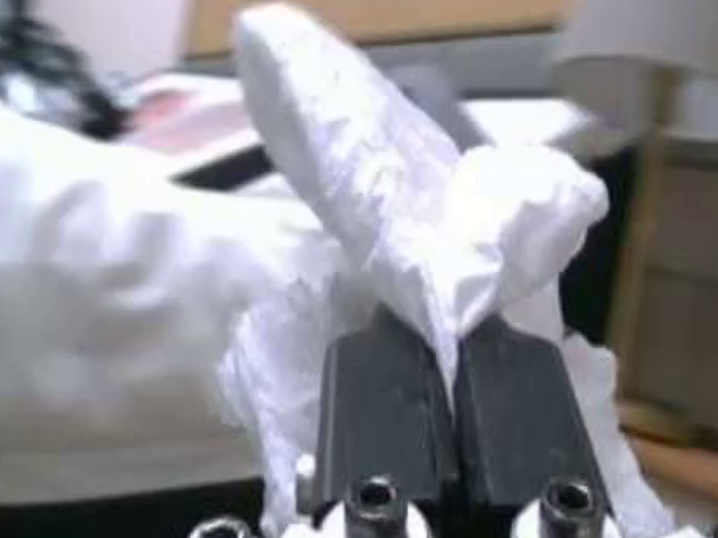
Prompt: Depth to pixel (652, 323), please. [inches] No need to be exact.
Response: 42 in.

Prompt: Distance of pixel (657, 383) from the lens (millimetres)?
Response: 1051 mm.

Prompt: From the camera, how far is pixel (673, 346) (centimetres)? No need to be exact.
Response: 104 cm.

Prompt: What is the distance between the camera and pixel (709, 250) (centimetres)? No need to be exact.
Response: 101 cm.

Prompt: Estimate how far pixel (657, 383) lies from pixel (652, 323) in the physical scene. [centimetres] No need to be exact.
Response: 6 cm.

